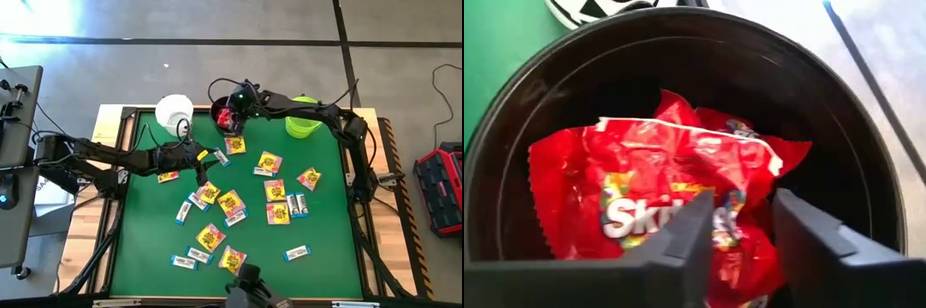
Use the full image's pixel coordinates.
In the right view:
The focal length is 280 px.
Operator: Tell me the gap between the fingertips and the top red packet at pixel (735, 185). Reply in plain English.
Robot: The distance from the fingertips to the top red packet at pixel (735, 185) is 0.8 centimeters.
